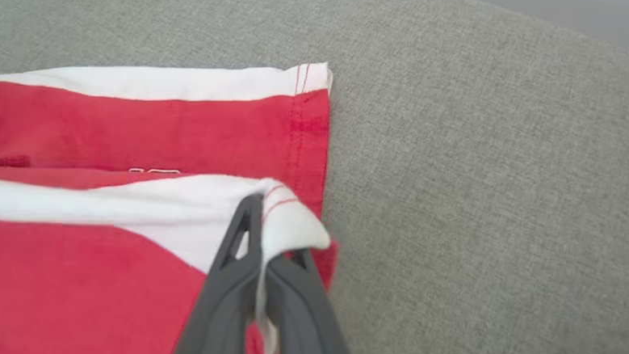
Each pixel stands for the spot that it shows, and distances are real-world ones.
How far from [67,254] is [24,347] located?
44mm

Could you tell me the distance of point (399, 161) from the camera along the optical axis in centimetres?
19.2

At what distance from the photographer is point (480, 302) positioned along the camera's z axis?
166mm

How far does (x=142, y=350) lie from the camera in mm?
157

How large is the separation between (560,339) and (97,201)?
0.195m

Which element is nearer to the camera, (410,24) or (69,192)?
(69,192)

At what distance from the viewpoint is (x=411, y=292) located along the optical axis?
0.172 m

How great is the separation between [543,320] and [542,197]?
50mm

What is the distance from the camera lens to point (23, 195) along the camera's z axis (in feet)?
0.548

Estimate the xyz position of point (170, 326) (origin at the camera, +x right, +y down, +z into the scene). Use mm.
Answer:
(-60, 63, 159)

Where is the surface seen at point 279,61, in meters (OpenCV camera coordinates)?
(-0.020, -0.062, 0.216)

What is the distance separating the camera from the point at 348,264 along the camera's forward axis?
0.179 metres

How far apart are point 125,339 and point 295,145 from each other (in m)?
0.113

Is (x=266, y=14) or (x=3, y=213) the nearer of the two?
(x=3, y=213)

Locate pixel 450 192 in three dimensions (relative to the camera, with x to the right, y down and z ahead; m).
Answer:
(0.059, 0.007, 0.183)

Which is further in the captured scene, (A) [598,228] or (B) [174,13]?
(B) [174,13]

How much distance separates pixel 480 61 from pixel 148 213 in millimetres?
173

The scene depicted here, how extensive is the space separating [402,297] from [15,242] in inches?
6.96

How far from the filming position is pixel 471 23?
216 mm

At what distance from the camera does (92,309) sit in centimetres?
16.4

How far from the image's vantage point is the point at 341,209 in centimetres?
18.8
